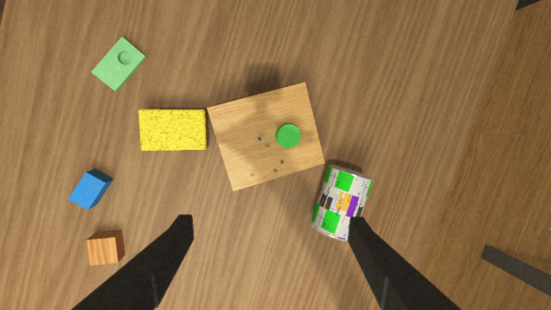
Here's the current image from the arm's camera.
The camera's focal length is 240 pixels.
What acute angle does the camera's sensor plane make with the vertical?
79 deg
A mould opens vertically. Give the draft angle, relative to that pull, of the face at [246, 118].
90 deg
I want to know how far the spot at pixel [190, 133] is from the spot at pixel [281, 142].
137 mm
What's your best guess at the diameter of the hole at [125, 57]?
20 mm
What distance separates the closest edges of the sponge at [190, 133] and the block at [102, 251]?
142 mm
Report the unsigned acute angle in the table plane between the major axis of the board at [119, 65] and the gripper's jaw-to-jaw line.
50 deg
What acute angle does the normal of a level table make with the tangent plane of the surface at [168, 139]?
90 deg
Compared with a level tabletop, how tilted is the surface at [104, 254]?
0 deg
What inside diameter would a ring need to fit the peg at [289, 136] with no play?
34 mm
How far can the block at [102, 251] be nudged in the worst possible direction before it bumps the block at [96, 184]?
46 mm
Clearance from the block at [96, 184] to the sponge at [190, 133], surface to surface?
73 mm
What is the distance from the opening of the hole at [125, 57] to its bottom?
7 mm
